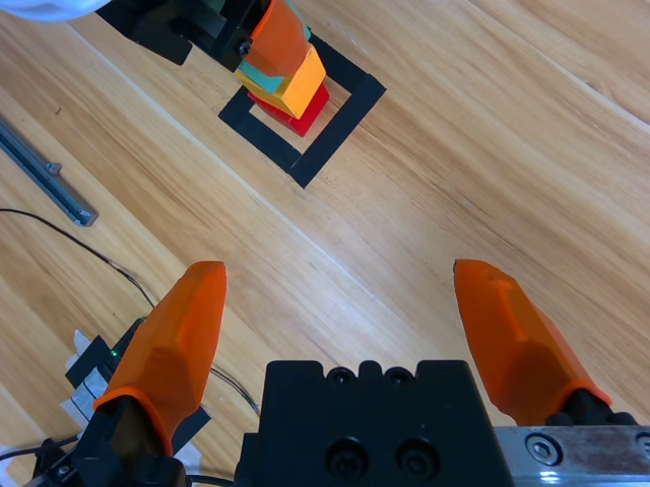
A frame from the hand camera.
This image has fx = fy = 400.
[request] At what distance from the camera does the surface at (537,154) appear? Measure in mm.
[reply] Somewhere near 291 mm.
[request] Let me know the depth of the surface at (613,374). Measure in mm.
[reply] I'd say 281 mm.
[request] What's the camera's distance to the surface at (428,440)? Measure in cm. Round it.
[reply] 7 cm from the camera.
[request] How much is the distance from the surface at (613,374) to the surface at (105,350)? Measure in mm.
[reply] Somewhere around 421 mm.
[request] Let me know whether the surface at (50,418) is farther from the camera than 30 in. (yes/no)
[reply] No.
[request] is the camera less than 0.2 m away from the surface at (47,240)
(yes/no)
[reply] No.
